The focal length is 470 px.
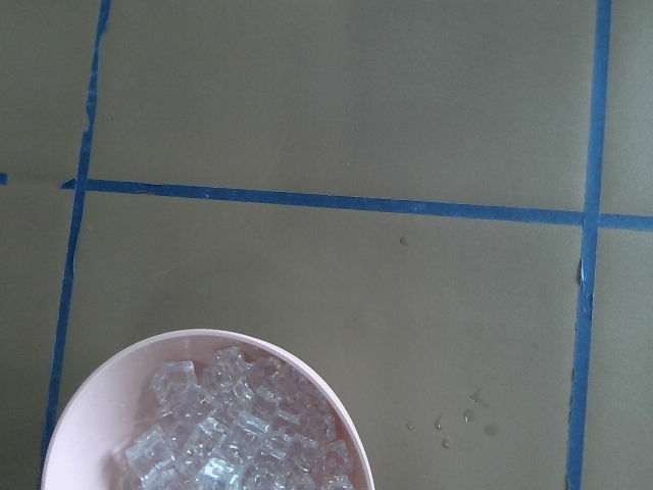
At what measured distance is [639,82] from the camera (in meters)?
0.340

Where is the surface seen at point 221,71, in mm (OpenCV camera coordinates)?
(-87, -141, 389)

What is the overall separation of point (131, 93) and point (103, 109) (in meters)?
0.028

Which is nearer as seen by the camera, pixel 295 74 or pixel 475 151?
pixel 475 151

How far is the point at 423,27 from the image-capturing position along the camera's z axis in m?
0.366

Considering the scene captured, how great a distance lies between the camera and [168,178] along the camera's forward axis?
39.0 centimetres

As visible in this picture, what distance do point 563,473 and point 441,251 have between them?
17.6cm

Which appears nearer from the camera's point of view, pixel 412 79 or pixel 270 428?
pixel 270 428

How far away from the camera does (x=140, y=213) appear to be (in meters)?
0.391

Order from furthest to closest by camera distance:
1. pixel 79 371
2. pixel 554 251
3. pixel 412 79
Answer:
pixel 79 371 → pixel 412 79 → pixel 554 251

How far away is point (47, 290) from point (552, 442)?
414 millimetres

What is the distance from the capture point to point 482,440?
339 millimetres

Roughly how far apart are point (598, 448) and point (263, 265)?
27.4 cm

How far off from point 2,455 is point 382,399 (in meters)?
0.323

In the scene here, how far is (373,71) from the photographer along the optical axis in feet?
1.212

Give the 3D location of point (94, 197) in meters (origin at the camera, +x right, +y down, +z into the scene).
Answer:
(-0.197, -0.039, 0.398)

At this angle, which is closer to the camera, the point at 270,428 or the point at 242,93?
the point at 270,428

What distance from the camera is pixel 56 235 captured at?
1.317ft

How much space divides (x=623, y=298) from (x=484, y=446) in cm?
14.4

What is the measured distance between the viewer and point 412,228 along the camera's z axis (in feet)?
1.172

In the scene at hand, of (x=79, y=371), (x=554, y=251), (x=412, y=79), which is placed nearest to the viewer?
(x=554, y=251)

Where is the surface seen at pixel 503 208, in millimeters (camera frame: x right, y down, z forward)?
(130, -26, 348)

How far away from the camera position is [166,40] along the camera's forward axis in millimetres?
398
